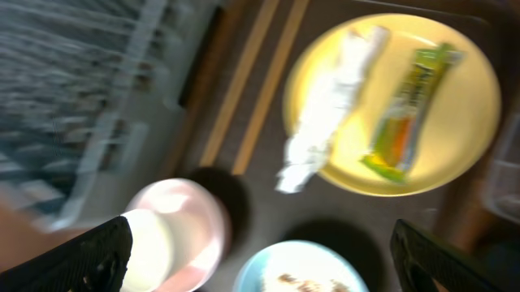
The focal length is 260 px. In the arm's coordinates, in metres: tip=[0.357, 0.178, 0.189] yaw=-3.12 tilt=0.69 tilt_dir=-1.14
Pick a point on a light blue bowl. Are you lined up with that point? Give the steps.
Light blue bowl: at (252, 267)
Where the gripper would land if it went straight down: (316, 213)
Offset right in the picture ≈ -0.058 m
Offset up in the picture ≈ -0.049 m
Picture right, in the arm's axes = (cos(yaw), sin(yaw)) = (cos(-3.12), sin(-3.12)) = (-1.000, -0.022)
Picture up, in the arm's axes = (-sin(yaw), cos(yaw)) = (0.022, -1.000)
Move = offset right × picture right + offset up × picture up = -0.058 × (-1.000, -0.022) + (-0.049) × (0.022, -1.000) = (0.057, 0.050) m
Target = tip + move = (0.357, 0.178) + (0.057, 0.050) = (0.414, 0.228) m
Distance to move = √(0.057² + 0.050²) = 0.076 m
Lined up (within 0.02 m)? 0.076 ≥ 0.02, so no
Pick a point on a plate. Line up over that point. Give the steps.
Plate: at (461, 122)
Where the gripper would land if it went straight down: (316, 213)
Offset right in the picture ≈ 0.135 m
Offset up in the picture ≈ 0.084 m
Picture right, in the arm's axes = (cos(yaw), sin(yaw)) = (cos(-3.12), sin(-3.12)) = (-1.000, -0.022)
Picture up, in the arm's axes = (-sin(yaw), cos(yaw)) = (0.022, -1.000)
Move = offset right × picture right + offset up × picture up = 0.135 × (-1.000, -0.022) + 0.084 × (0.022, -1.000) = (-0.133, -0.087) m
Target = tip + move = (0.357, 0.178) + (-0.133, -0.087) = (0.224, 0.091) m
Distance to move = √((-0.133)² + (-0.087)²) = 0.159 m
Lined up to begin with (within 0.02 m)? 0.159 ≥ 0.02, so no
